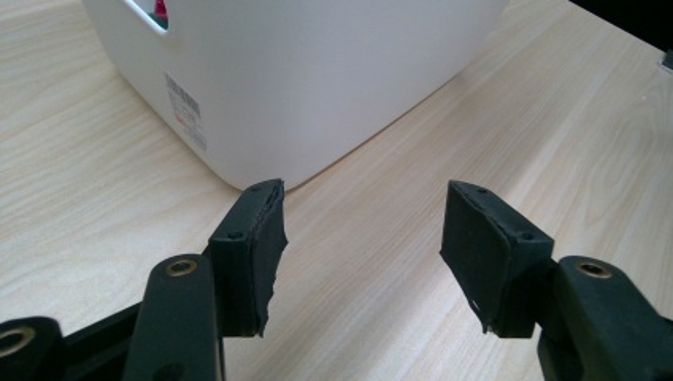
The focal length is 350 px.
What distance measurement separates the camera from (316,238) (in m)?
0.19

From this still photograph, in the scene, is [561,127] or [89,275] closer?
[89,275]

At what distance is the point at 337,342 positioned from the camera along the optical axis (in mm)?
162

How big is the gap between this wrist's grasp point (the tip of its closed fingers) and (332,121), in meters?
0.07

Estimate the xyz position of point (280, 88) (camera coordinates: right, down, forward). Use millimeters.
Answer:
(-21, -39, 129)

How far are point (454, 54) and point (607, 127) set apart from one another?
0.17 m

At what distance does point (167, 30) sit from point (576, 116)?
32.8cm

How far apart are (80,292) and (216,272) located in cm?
12.1

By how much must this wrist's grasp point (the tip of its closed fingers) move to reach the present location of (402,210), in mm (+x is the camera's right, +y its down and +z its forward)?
(31, 4, 98)

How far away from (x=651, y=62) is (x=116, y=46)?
524 mm

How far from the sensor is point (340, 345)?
0.531ft

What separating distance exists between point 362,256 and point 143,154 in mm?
138

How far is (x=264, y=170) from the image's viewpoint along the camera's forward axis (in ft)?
0.55

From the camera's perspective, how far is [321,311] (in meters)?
0.17

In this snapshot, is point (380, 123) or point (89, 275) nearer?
point (89, 275)

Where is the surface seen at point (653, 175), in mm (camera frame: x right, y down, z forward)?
(258, -13, 278)

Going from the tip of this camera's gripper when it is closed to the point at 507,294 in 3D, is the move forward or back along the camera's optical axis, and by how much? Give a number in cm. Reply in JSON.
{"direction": "back", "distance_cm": 4.1}

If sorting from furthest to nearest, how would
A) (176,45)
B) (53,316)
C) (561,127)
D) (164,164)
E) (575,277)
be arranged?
(561,127), (164,164), (53,316), (176,45), (575,277)

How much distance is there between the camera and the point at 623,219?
0.798 ft

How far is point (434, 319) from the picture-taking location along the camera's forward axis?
6.97 inches

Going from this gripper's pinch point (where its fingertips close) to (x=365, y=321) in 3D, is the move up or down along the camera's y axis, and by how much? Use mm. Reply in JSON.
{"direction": "down", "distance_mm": 57}

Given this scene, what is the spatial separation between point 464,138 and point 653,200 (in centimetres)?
15.3

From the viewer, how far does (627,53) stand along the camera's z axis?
394mm

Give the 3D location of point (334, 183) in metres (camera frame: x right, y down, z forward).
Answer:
(-0.001, -0.005, 0.212)

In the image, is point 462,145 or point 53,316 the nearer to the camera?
point 53,316

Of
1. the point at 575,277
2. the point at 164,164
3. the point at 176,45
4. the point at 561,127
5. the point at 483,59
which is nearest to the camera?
the point at 575,277

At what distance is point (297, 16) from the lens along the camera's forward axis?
10.7 centimetres
